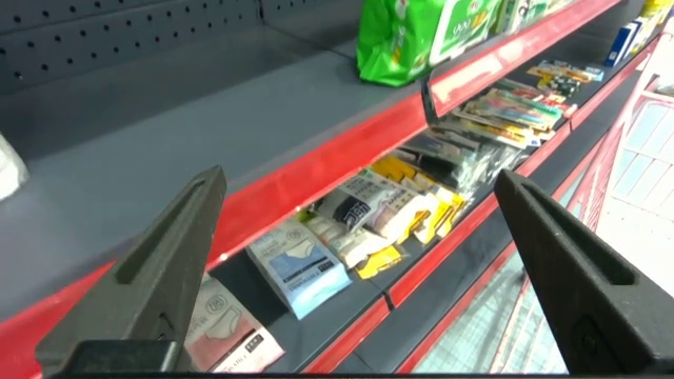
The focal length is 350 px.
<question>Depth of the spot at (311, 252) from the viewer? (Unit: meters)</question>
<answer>0.683 m or so.</answer>
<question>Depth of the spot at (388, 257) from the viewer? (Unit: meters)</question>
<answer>0.710 m or so.</answer>
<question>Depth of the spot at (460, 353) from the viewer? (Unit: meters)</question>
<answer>1.063 m or so.</answer>
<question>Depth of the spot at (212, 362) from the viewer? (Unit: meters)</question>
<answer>0.541 m or so.</answer>
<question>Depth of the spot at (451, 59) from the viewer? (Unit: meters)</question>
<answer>0.382 m or so.</answer>
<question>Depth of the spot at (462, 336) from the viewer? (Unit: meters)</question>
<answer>1.097 m or so.</answer>
